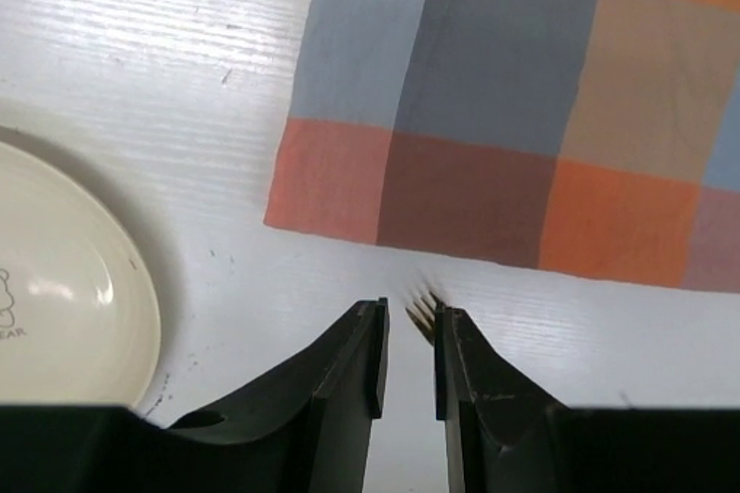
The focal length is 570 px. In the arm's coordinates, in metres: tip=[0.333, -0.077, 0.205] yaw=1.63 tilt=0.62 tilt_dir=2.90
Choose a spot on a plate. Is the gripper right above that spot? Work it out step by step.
Plate: pixel (63, 329)
Where the gripper would land: (354, 188)
Offset right in the image ≈ -0.170 m
Offset up in the image ≈ -0.078 m
Image right, in the arm's axes = (cos(yaw), sin(yaw)) = (cos(1.63), sin(1.63)) = (-0.059, 0.998)
Image up, in the arm's axes = (-sin(yaw), cos(yaw)) = (-0.998, -0.059)
Move = offset right * image right + offset up * image up = -0.170 * (-0.059, 0.998) + (-0.078) * (-0.998, -0.059) = (0.088, -0.165) m
Target = tip + move = (0.333, -0.077) + (0.088, -0.165) = (0.421, -0.242) m
Distance to move = sqrt(0.088^2 + (-0.165)^2) = 0.187 m
Lined up (within 0.02 m)? 0.187 >= 0.02, so no
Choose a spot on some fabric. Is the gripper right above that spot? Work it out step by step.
Fabric: pixel (609, 89)
Where the gripper would land: (354, 188)
Offset right in the image ≈ 0.150 m
Offset up in the image ≈ 0.054 m
Image right, in the arm's axes = (cos(yaw), sin(yaw)) = (cos(1.63), sin(1.63)) = (-0.059, 0.998)
Image up, in the arm's axes = (-sin(yaw), cos(yaw)) = (-0.998, -0.059)
Move = offset right * image right + offset up * image up = 0.150 * (-0.059, 0.998) + 0.054 * (-0.998, -0.059) = (-0.063, 0.147) m
Target = tip + move = (0.333, -0.077) + (-0.063, 0.147) = (0.270, 0.070) m
Distance to move = sqrt((-0.063)^2 + 0.147^2) = 0.160 m
Lined up (within 0.02 m)? 0.160 >= 0.02, so no
